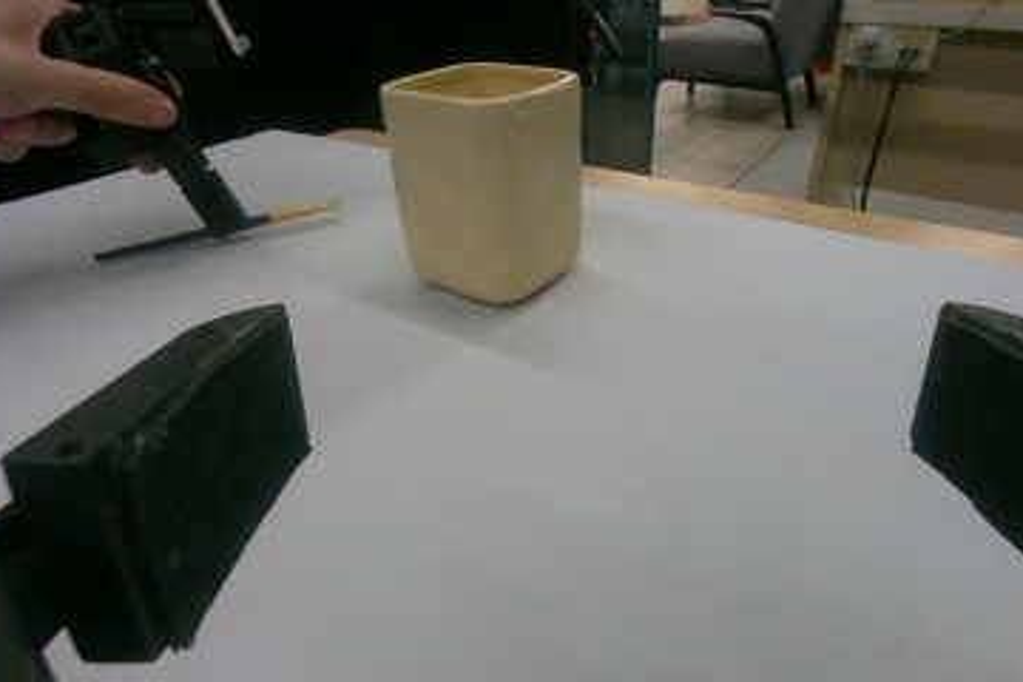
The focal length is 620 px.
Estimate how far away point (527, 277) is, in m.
0.334
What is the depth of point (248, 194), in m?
0.504
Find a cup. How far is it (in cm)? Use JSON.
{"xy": [484, 120], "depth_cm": 28.0}
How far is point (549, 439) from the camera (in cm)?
25.4
